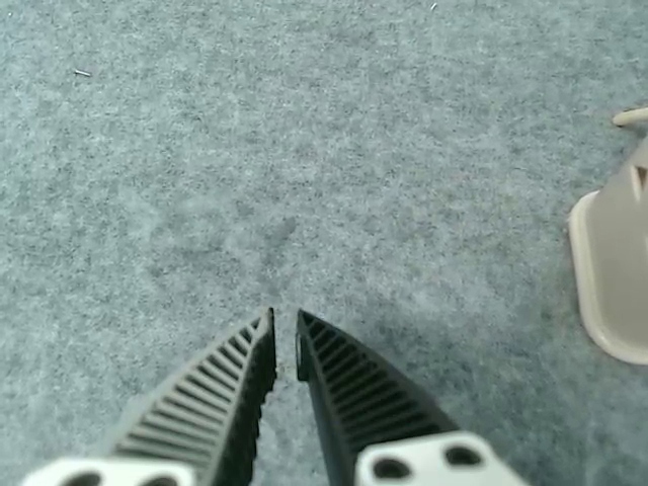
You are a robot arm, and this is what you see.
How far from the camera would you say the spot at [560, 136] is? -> Close to 0.188 meters.
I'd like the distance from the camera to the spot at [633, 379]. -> About 0.148 meters.
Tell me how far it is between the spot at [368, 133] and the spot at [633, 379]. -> The distance is about 0.128 meters.
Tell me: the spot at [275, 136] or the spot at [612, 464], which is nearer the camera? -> Closer: the spot at [612, 464]
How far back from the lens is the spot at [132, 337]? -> Somewhere near 0.161 meters.
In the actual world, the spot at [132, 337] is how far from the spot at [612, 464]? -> Roughly 0.160 meters in a straight line.
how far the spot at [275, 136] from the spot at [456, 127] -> Roughly 0.075 meters in a straight line.
